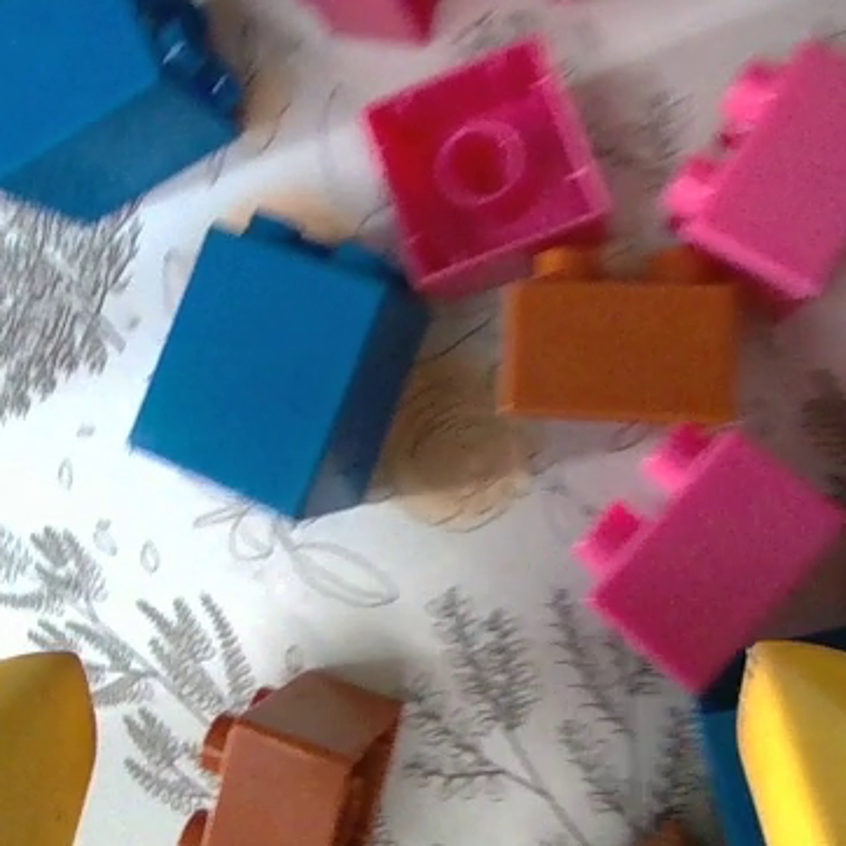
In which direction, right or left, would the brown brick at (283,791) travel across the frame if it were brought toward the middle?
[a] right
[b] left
[a] right
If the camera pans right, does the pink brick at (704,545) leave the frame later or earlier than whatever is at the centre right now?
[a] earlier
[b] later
[b] later
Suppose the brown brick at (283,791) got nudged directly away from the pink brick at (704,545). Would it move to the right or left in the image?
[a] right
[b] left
[b] left
